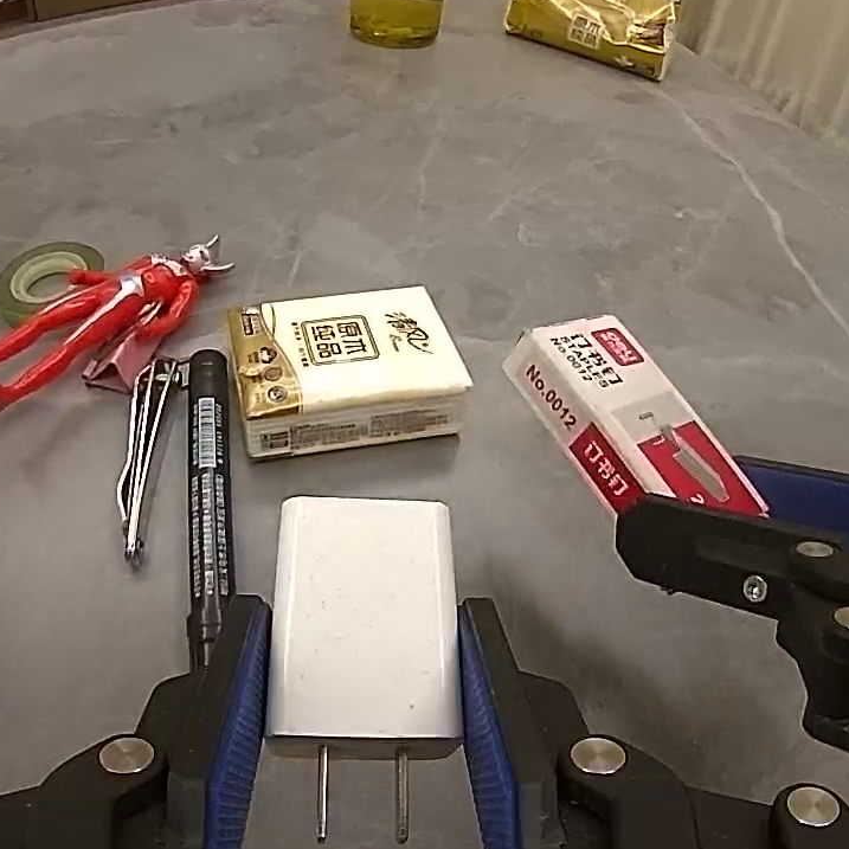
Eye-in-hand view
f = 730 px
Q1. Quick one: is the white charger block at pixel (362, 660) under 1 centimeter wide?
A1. No.

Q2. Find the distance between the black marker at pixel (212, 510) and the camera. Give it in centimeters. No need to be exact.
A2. Along the camera's viewing axis, the black marker at pixel (212, 510) is 22 centimeters out.

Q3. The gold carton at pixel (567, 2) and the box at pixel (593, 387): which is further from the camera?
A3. Of the pair the gold carton at pixel (567, 2) and the box at pixel (593, 387), the one farther out is the gold carton.

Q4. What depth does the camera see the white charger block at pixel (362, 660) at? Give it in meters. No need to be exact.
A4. The white charger block at pixel (362, 660) has a depth from the camera of 0.11 meters.

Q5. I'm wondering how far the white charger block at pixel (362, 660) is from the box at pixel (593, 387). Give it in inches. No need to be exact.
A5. The distance of the box at pixel (593, 387) from the white charger block at pixel (362, 660) is about 4 inches.

